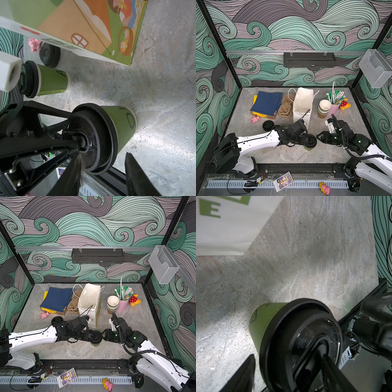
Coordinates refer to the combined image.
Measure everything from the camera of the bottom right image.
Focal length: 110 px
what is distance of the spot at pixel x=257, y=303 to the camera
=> 184 mm.
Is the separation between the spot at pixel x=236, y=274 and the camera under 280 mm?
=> Yep.
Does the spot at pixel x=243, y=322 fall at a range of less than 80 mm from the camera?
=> Nope.
